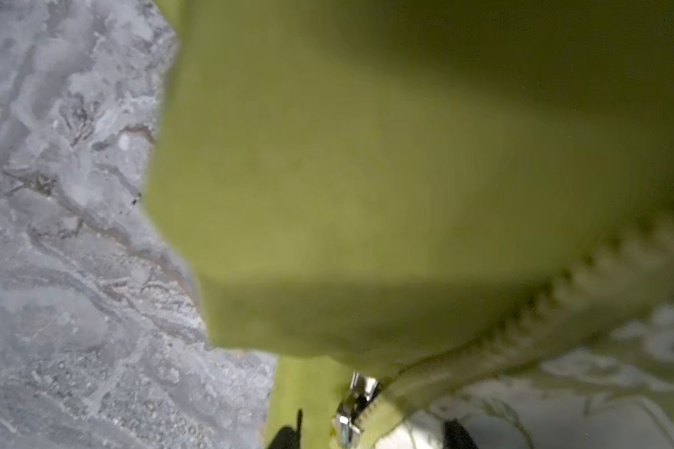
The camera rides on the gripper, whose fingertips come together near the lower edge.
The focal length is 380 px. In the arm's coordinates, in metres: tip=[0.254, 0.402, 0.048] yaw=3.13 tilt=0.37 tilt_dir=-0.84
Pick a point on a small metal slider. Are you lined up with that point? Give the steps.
Small metal slider: pixel (351, 421)
Where the gripper would land: (382, 403)
Offset right in the picture ≈ -0.012 m
Offset up in the picture ≈ -0.013 m
Picture right, in the arm's axes = (cos(yaw), sin(yaw)) = (cos(3.13), sin(3.13)) = (-1.000, 0.012)
Picture up, in the arm's axes = (-sin(yaw), cos(yaw)) = (-0.012, -1.000)
Move = offset right × picture right + offset up × picture up = -0.012 × (-1.000, 0.012) + (-0.013) × (-0.012, -1.000) = (0.012, 0.013) m
Goal = tip + move = (0.254, 0.402) + (0.012, 0.013) = (0.266, 0.415) m
Distance to move = √(0.012² + 0.013²) = 0.018 m
Lined up (within 0.02 m)? 0.018 < 0.02, so yes
